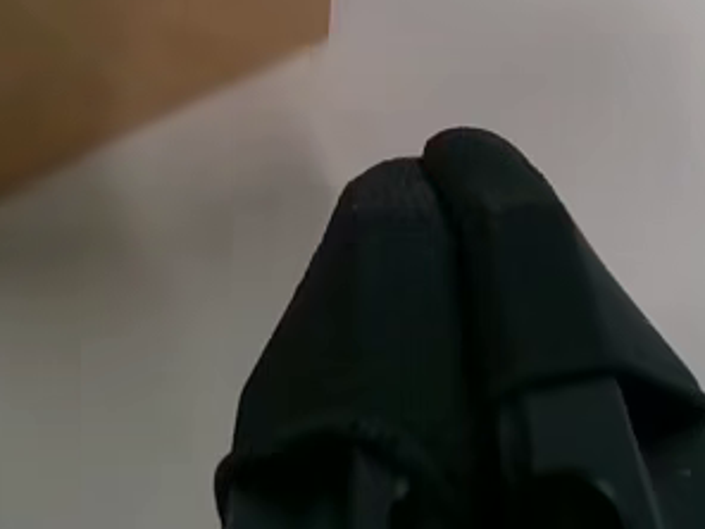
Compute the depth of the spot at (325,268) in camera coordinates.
around 73 mm
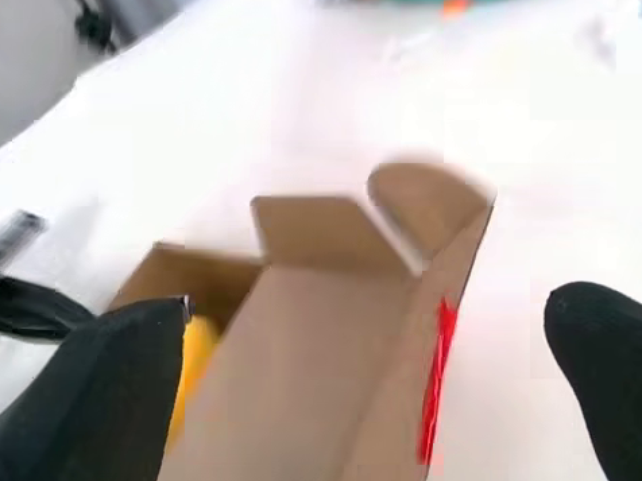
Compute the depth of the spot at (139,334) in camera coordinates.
around 82 mm
